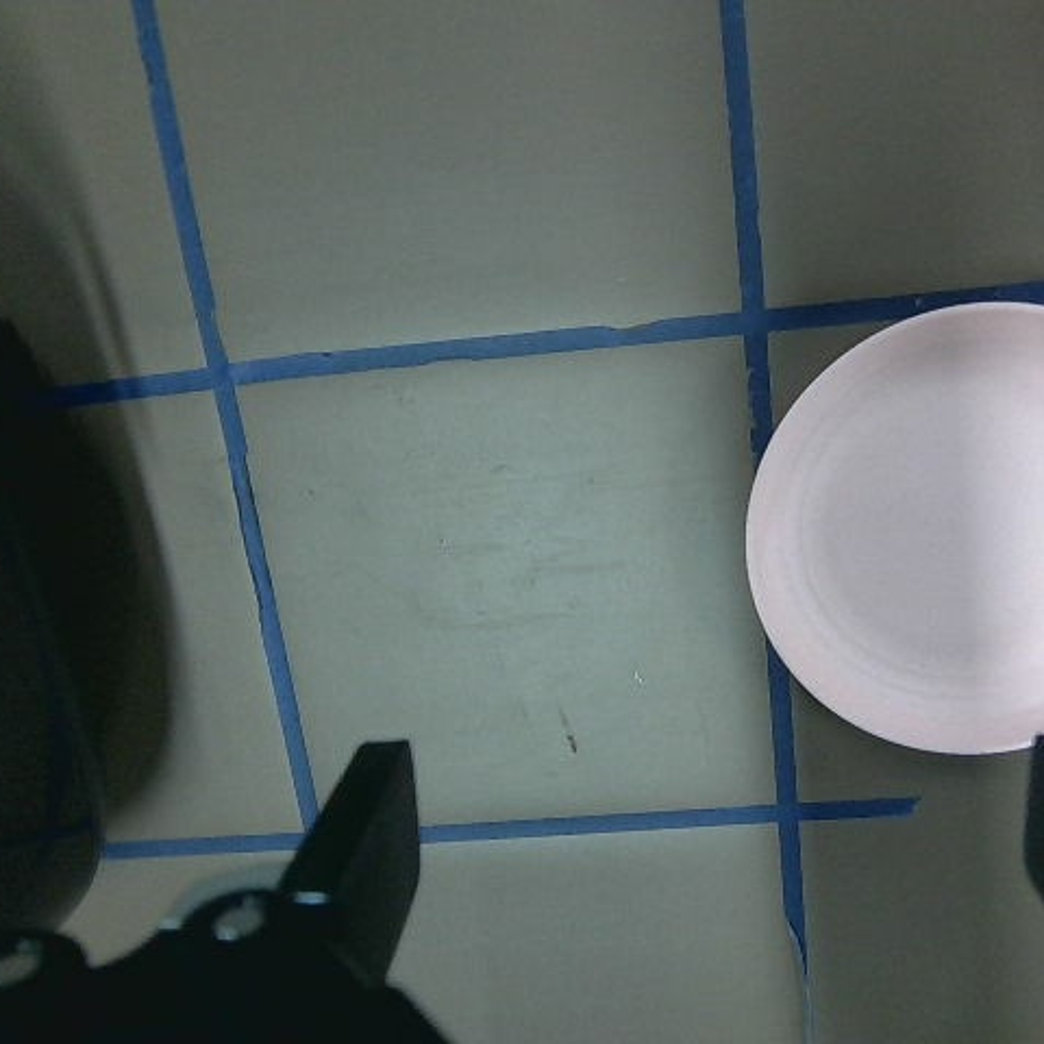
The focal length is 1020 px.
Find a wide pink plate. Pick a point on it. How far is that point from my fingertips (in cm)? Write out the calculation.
Where the fingertips would meet: pixel (719, 765), depth ~ 15.9 cm
Wide pink plate: pixel (984, 533), depth ~ 44.9 cm
Forward = object depth - fingertip depth = 44.9 - 15.9 = 29.0 cm
Right of the fingertips ~ 13.8 cm
Down from the fingertips ~ -3.2 cm
Straight-line distance = sqrt(forward**2 + right**2 + down**2) = sqrt(29.0**2 + 13.8**2 + (-3.2)**2) = 32.3 cm
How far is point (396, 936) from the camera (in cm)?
13.5
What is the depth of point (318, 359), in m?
0.451
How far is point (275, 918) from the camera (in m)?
0.099
